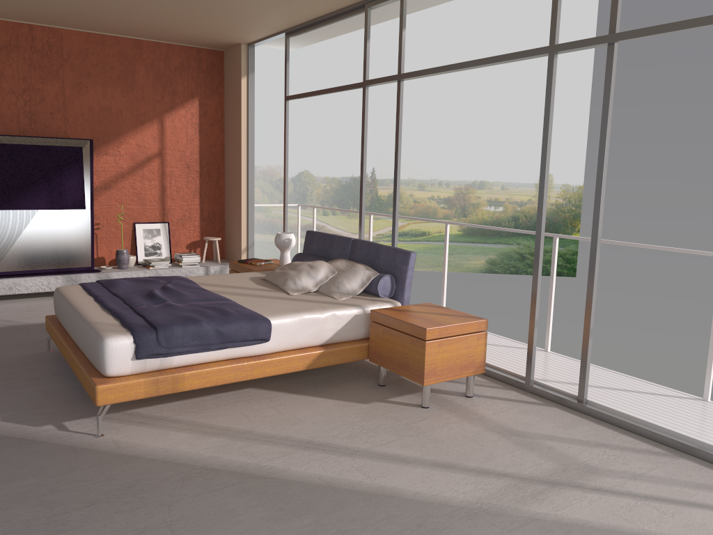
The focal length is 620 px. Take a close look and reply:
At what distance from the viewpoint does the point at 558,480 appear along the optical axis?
10.5 feet

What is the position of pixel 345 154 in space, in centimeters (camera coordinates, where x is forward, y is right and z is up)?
(2483, -46, 455)

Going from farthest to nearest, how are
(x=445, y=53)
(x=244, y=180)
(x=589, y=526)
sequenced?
(x=445, y=53), (x=244, y=180), (x=589, y=526)

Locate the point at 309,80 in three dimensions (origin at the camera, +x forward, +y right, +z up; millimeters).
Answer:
(24535, -1868, 7429)

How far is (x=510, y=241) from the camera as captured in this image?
2469cm

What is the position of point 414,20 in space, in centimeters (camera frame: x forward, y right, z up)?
(2382, 224, 952)

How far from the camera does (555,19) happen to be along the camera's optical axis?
4.10m

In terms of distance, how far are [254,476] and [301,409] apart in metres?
0.93

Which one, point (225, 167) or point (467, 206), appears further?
point (467, 206)

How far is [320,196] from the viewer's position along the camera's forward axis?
82.6 ft

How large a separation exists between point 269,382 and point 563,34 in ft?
74.8

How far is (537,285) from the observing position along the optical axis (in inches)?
172

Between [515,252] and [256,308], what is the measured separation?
2158cm

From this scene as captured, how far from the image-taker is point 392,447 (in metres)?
3.52

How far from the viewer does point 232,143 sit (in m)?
8.40

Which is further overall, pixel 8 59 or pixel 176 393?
pixel 8 59

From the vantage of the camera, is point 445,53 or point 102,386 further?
point 445,53

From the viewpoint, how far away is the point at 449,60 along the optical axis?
23912mm

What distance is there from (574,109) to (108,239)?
20373mm

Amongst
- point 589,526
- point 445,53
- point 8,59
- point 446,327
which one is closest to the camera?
point 589,526

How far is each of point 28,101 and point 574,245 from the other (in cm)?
2130

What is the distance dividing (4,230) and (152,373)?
4254mm

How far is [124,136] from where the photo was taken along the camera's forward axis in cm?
788
